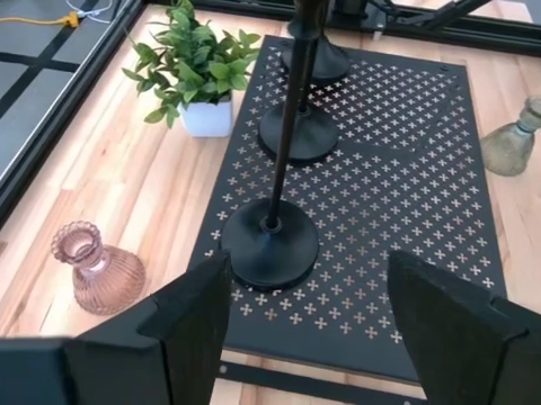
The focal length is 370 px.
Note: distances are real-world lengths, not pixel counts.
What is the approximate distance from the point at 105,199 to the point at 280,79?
24.6 centimetres

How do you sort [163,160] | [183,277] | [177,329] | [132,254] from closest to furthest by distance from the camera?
[177,329]
[183,277]
[132,254]
[163,160]

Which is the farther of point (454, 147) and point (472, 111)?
point (472, 111)

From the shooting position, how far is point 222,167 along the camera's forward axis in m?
0.292

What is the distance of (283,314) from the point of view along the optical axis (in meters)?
0.231

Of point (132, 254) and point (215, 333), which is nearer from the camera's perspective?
point (215, 333)

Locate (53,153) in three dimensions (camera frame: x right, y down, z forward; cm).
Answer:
(-27.5, -6.2, 46.6)

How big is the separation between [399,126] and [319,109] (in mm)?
76

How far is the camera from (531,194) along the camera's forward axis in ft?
1.522

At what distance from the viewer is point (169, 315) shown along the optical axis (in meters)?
0.068

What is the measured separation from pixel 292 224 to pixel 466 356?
18.5 centimetres

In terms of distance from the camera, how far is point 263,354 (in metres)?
0.220

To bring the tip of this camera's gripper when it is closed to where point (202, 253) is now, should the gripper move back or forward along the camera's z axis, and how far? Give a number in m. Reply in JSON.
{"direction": "forward", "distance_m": 0.142}

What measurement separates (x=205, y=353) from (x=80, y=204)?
0.405 m

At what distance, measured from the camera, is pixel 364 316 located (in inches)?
9.14

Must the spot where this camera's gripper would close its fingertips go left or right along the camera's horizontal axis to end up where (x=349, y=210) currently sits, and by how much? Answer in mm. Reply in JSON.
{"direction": "right", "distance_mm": 48}

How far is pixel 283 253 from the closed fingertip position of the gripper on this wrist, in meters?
0.128

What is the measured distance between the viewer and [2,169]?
57.50 inches

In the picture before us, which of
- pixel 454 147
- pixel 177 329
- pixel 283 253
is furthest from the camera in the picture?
pixel 454 147

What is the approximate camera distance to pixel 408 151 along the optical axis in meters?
0.312

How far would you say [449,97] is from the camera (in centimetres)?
35.1

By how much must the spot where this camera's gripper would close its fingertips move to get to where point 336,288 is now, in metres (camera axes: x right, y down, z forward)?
(0.031, 0.037, 0.133)

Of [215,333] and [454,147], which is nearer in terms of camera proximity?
[215,333]

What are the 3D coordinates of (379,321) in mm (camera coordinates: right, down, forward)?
(70, 76, 231)

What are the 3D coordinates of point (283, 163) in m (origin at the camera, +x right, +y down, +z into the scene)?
(0.006, -0.019, 0.179)

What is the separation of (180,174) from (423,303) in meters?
0.405
